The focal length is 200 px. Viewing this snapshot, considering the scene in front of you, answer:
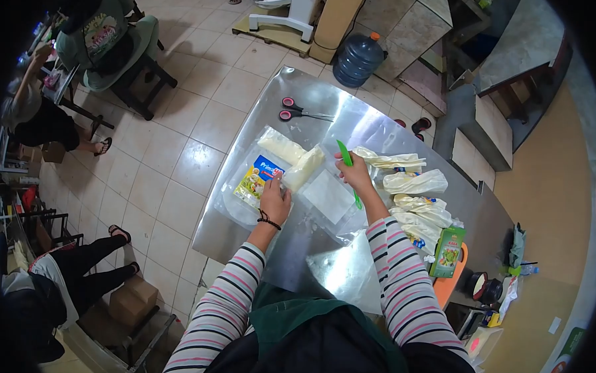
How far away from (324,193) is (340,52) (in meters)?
1.090

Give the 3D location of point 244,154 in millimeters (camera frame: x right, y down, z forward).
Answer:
(-137, -83, 504)

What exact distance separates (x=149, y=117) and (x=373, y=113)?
1.390 metres

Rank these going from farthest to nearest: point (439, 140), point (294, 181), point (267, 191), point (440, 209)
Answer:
point (439, 140)
point (440, 209)
point (294, 181)
point (267, 191)

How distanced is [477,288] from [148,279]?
1.980 meters

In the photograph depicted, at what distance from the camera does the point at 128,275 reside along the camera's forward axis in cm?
98.1

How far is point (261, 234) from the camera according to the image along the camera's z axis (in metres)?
0.414

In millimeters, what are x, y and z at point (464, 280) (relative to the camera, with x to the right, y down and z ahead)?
(743, 407, 608)

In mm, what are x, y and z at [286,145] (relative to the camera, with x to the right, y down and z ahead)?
(-28, -103, 509)

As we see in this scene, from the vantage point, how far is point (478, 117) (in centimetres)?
96.2

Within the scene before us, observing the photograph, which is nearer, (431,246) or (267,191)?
(267,191)

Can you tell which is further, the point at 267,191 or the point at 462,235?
the point at 462,235

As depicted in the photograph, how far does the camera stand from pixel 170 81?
1.050 m

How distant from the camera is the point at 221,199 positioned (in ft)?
1.582

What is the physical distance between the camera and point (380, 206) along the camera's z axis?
0.398 m

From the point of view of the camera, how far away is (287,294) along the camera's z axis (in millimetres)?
508

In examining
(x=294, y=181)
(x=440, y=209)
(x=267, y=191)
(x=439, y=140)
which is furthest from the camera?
(x=439, y=140)

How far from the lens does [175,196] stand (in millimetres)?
1146

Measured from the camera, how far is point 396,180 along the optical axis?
519 mm

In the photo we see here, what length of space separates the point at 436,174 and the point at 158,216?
1.491 metres

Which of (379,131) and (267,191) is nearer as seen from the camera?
(267,191)

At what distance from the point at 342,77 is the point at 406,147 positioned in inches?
37.04

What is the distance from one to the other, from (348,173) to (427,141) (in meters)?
1.385
